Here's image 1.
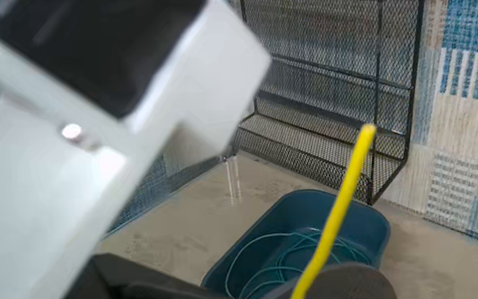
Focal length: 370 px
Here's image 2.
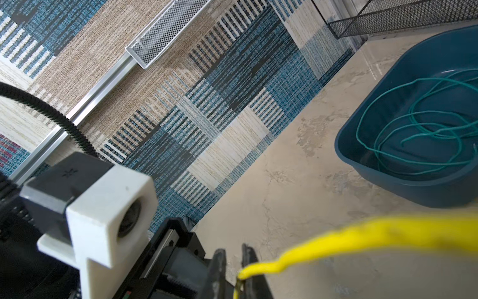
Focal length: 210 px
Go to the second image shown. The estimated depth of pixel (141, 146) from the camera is 22.9 in.
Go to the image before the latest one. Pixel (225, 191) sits 27.3 in from the camera.
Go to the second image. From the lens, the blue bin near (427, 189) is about 8.7 in away.
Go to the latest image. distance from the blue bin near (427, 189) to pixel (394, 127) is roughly 6.4 in
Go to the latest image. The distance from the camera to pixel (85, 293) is 4.1 in.
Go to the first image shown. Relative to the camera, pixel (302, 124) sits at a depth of 27.3 in.
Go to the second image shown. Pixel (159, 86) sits 21.5 in from the camera.
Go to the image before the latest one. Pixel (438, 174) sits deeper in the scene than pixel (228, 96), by 18.5 in.
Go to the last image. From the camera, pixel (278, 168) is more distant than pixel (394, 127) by 5.9 in.
